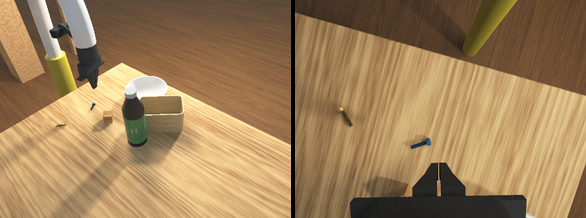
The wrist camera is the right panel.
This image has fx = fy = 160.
> What distance is the point at (392, 79) from the camera at (cm)? Roughly is fine. Say it as you would aloud.
twenty-four centimetres
> What is the depth value of the point at (398, 29) (cm)? Roughly is fine. Say it as you would aloud.
ninety-one centimetres
> Length of the straight line joining the point at (376, 181) and the bolt @ (422, 144) (cm)? Roughly is fine. Say it as you would aloud.
ten centimetres
> What is the distance between the camera and the bolt @ (422, 144) (cm)? Roughly is fine. Say it as you would aloud.
twenty-four centimetres
> what depth is the point at (438, 110) at
I need it in cm. Roughly is fine. Say it as you would aloud.
twenty-four centimetres
